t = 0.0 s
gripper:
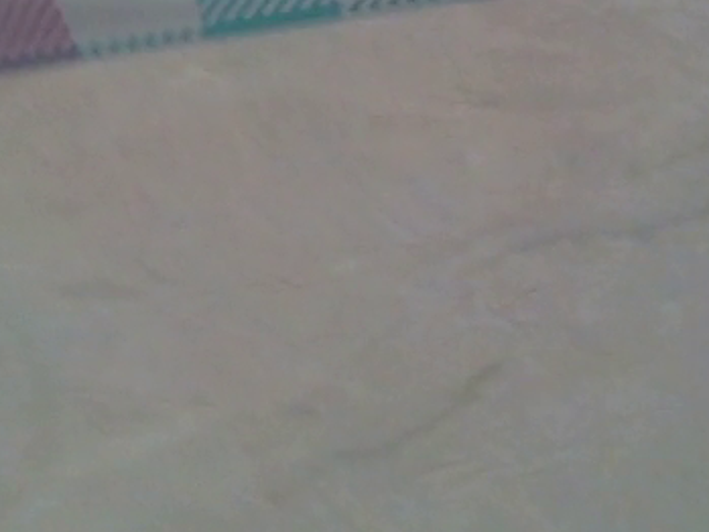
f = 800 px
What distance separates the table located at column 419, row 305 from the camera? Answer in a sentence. I'd estimate 32.0cm.
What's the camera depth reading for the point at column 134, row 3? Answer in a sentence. It's 48.4cm away.
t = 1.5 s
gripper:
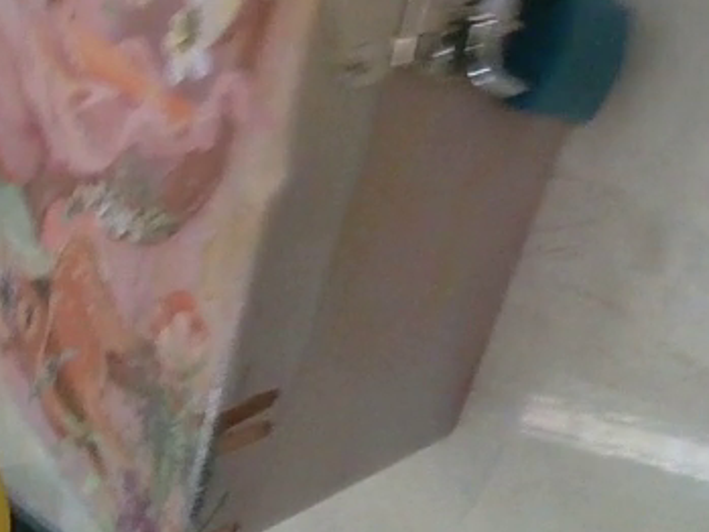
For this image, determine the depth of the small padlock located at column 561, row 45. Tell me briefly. Roughly 13.5cm from the viewpoint.
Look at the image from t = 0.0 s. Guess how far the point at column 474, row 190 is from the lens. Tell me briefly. About 35.5cm.
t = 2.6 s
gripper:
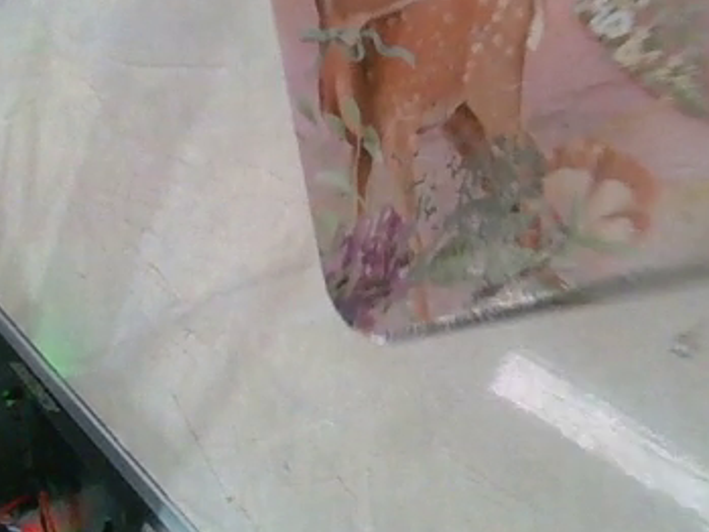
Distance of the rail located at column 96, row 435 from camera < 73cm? yes
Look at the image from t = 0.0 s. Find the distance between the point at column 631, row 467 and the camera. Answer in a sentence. It's roughly 26.6cm from the lens.
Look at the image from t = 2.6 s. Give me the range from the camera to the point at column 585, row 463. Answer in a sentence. I'd say 21.8cm.
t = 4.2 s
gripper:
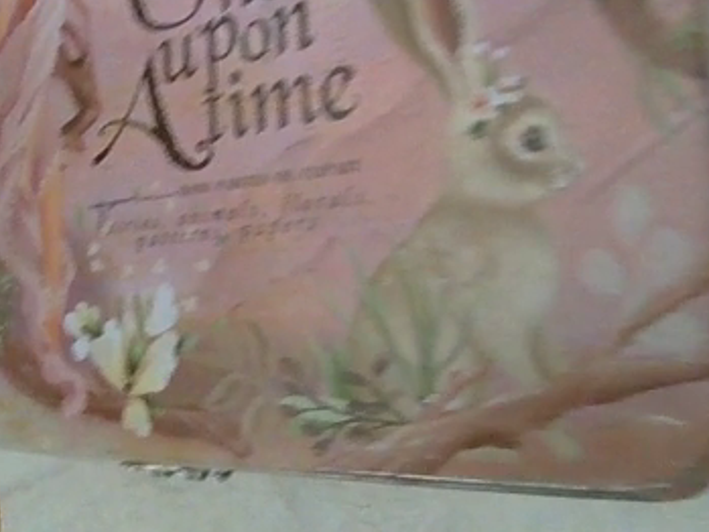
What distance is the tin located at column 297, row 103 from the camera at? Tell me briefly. Approximately 15.8cm.
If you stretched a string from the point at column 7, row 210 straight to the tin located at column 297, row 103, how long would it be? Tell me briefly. ~9.2cm
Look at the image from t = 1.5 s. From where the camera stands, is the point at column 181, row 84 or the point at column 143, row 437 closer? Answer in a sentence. It looks like the point at column 181, row 84 is nearer.
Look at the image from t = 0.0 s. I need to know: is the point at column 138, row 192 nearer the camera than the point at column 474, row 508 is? no
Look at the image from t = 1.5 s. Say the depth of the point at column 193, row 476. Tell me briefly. Close to 14.4cm.
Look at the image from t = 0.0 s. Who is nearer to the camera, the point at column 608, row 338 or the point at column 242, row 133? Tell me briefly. Should be the point at column 608, row 338.
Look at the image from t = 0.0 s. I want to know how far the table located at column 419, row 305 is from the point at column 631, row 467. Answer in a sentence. The distance is about 9.7cm.
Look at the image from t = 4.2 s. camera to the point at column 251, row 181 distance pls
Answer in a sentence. I'd estimate 16.4cm.
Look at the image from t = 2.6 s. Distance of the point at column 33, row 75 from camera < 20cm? no
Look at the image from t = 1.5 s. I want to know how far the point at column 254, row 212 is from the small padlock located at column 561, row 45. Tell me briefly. About 6.0cm, straight-line.
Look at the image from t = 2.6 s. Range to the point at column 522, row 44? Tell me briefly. 12.6cm, roughly.
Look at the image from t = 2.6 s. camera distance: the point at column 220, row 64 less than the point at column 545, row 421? no
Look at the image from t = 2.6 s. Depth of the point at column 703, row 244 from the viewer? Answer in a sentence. That's 11.0cm.
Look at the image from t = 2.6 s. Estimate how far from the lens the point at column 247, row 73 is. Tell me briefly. 29.9cm.
